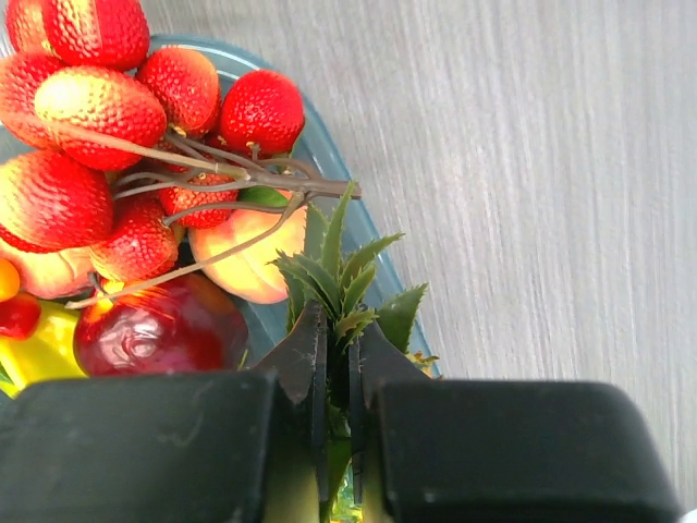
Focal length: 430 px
closer to camera (the pineapple at (340, 286) vs the spot at pixel (576, 138)) - The pineapple at (340, 286)
the spot at pixel (430, 145) camera depth - 0.320 meters
viewer distance to the spot at pixel (232, 218) - 0.219 meters
3D dist the pineapple at (340, 286) to the spot at pixel (430, 145) - 0.216 meters
the spot at pixel (64, 290) camera depth - 0.215 meters
range to the spot at pixel (496, 167) - 0.339 meters
the spot at pixel (212, 68) distance to camera - 0.188 meters
the spot at pixel (133, 323) camera distance - 0.203 meters
